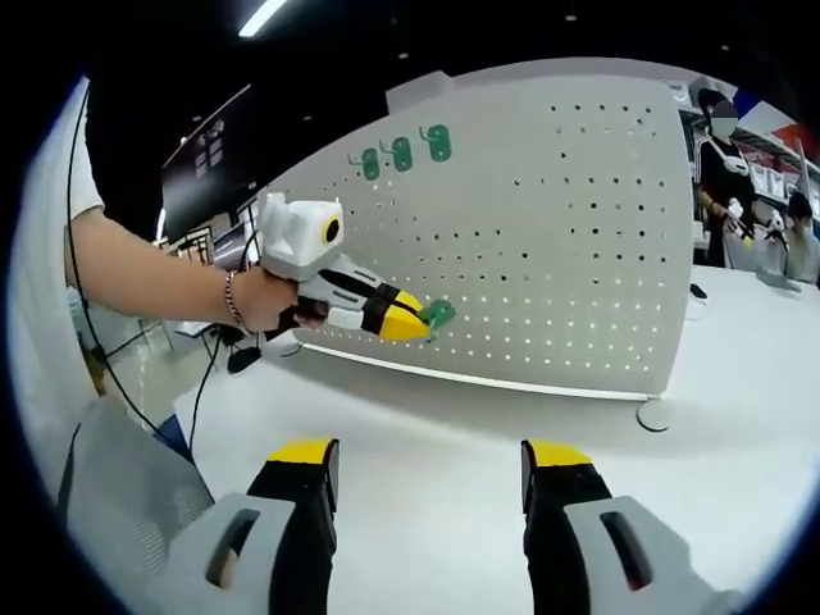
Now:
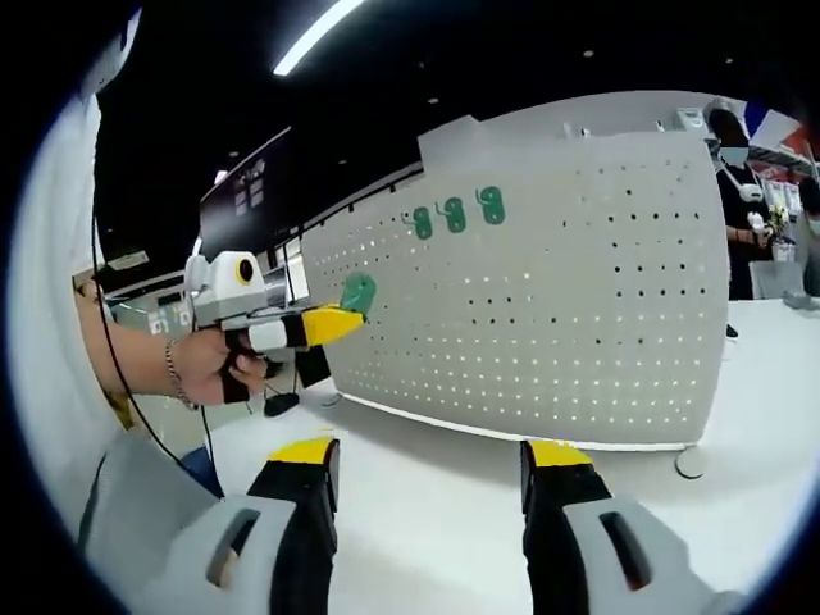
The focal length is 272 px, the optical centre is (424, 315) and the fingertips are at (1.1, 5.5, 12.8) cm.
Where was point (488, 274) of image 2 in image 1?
[447, 211]
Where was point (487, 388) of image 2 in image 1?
[451, 329]
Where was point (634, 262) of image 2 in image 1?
[595, 202]
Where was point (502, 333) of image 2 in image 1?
[465, 270]
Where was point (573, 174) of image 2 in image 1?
[530, 112]
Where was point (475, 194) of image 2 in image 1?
[421, 131]
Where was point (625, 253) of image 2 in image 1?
[584, 193]
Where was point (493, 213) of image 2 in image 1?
[440, 150]
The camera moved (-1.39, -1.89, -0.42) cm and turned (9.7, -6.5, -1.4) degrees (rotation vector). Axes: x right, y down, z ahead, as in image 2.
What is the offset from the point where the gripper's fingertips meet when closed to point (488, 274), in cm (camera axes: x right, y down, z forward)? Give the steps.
Same point in image 1: (447, 211)
Lens distortion: too large to triangulate
Depth ≈ 31.7 cm
Right of the camera ≈ 7.7 cm
Down from the camera ≈ -4.8 cm
From the fingertips = (right, down, depth) − fingertips = (7.7, -4.8, 31.7) − (1.1, 5.5, 12.8) = (6.6, -10.3, 18.9) cm
Between the fingers? no
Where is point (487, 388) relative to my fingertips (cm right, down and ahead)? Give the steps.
Same point in image 1: (451, 329)
Lens distortion: too large to triangulate
Depth ≈ 35.9 cm
Right of the camera ≈ 8.7 cm
Down from the camera ≈ 10.2 cm
From the fingertips = (right, down, depth) − fingertips = (8.7, 10.2, 35.9) − (1.1, 5.5, 12.8) = (7.6, 4.7, 23.1) cm
Between the fingers? no
